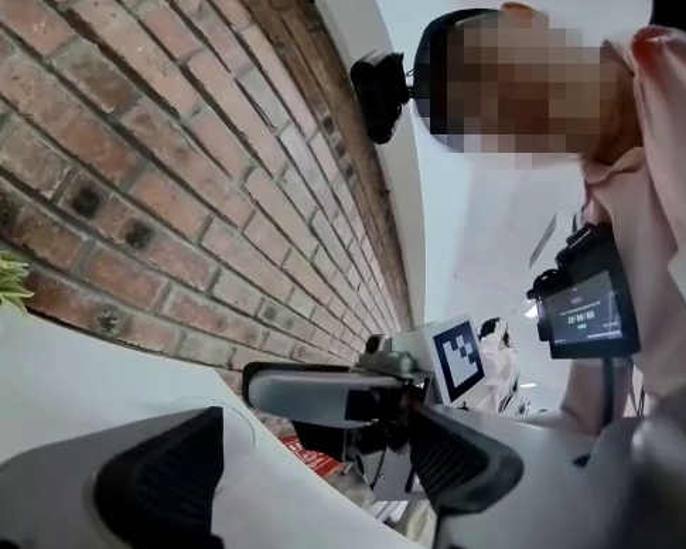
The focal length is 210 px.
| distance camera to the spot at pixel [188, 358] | 29 cm |
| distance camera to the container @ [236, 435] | 20 cm |
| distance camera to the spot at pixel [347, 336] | 80 cm |
